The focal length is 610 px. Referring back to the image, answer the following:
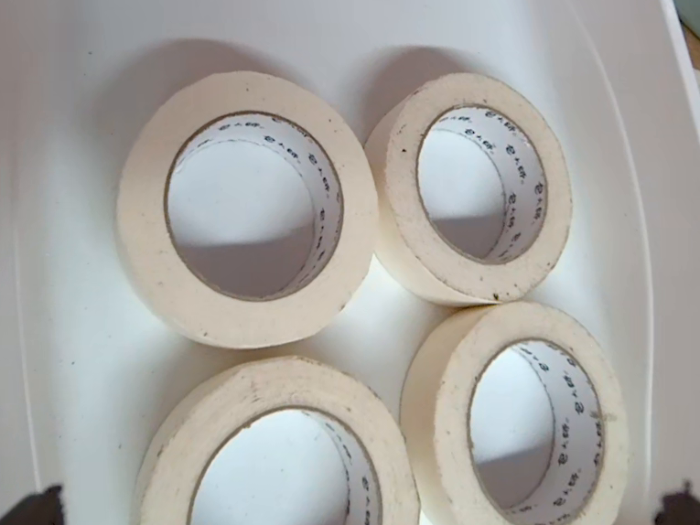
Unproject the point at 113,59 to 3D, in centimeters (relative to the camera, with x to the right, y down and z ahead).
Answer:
(-11.5, -9.3, 28.8)

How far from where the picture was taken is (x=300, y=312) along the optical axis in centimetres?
27.3

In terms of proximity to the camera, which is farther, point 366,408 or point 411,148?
point 411,148

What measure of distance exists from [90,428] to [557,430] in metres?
0.239

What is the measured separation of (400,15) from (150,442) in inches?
9.86

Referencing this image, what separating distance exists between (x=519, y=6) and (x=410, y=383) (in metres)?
0.235

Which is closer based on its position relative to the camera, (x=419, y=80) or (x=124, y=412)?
(x=124, y=412)

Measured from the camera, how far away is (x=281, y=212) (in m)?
0.312

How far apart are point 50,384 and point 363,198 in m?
0.152

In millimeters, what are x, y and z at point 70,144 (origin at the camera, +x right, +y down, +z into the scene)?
(-128, -52, 277)

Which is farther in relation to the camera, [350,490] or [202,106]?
[350,490]

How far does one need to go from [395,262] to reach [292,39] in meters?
0.126

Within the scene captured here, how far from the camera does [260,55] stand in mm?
317

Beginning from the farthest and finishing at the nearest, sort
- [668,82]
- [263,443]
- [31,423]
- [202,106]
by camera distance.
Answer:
[668,82] → [263,443] → [202,106] → [31,423]

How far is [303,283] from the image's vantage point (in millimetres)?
283

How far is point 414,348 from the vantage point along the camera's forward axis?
12.98 inches

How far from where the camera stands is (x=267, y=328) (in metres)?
0.266

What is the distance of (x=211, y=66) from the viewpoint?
0.306 meters

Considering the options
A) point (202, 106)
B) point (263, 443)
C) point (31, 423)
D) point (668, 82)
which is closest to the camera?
point (31, 423)

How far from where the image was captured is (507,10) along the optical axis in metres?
0.383

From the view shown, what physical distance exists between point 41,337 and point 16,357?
50 millimetres

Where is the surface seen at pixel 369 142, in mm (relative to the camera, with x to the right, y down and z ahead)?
(11, -62, 326)

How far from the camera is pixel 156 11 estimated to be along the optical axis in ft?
0.979
